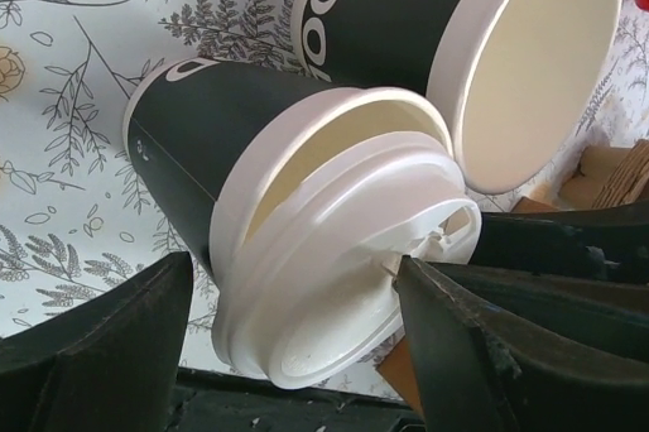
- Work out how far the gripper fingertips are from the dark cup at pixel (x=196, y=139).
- 4.7 centimeters.
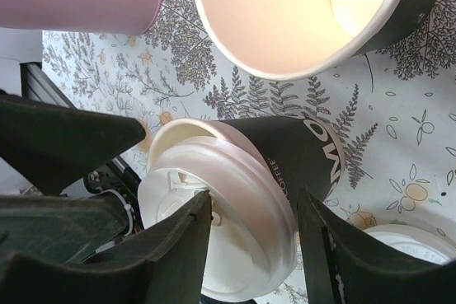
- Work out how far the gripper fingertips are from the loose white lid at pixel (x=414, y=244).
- 11.2 centimeters.
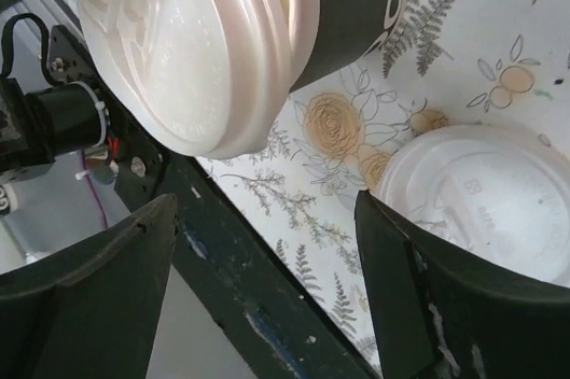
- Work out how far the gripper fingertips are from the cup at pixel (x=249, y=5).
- 6.9 centimeters.
